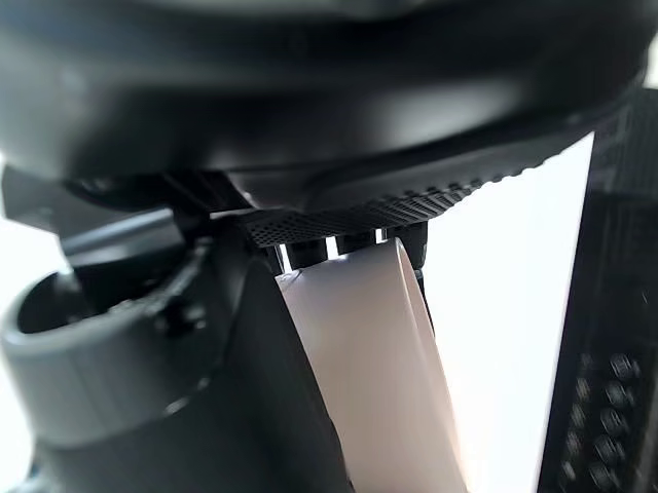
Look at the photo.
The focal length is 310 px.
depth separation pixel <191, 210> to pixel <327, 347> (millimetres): 41
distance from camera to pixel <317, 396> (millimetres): 77
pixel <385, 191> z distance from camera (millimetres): 69
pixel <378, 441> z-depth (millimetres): 90
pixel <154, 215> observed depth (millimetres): 56
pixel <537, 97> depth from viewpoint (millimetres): 57
